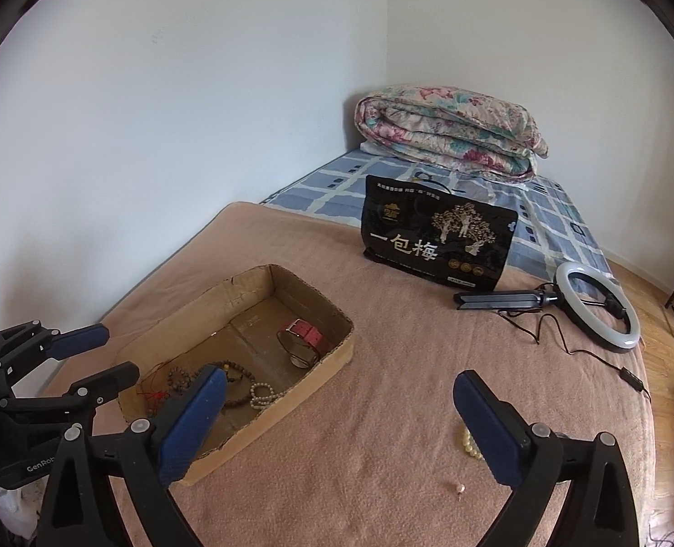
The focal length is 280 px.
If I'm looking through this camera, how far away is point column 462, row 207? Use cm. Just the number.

35.7

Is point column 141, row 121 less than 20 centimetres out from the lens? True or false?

false

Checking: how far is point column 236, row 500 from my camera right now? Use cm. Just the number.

19.3

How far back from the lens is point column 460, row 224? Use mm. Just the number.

371

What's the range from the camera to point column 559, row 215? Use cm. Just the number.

75.1

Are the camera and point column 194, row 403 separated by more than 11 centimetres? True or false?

false

